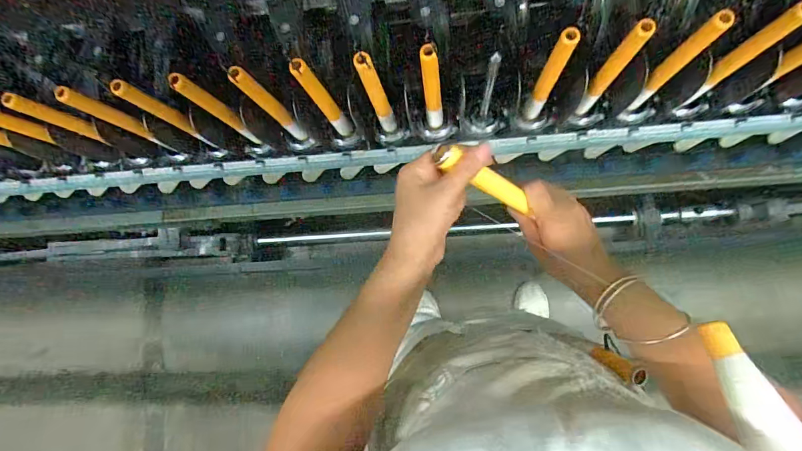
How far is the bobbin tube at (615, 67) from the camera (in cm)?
47.5
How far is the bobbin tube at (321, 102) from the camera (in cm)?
51.3
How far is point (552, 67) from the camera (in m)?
0.473
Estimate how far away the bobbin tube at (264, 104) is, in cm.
51.3
